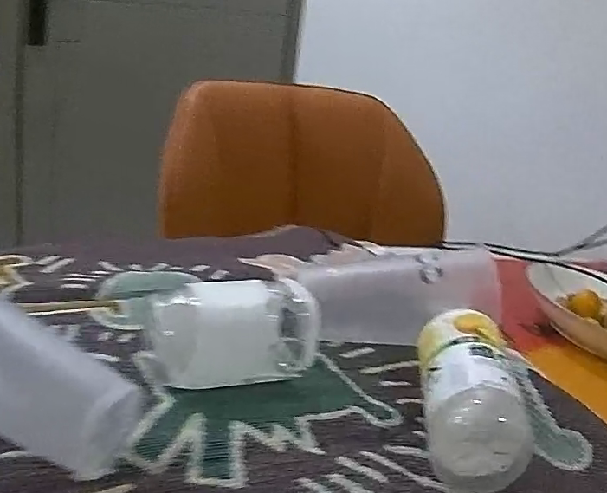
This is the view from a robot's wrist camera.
The scene depth at the spot at pixel column 141, row 80 is 1.71 metres.
The scene depth at the spot at pixel column 358, row 38 is 1.61 metres.
The scene depth at the spot at pixel column 202, row 483 is 0.31 metres.
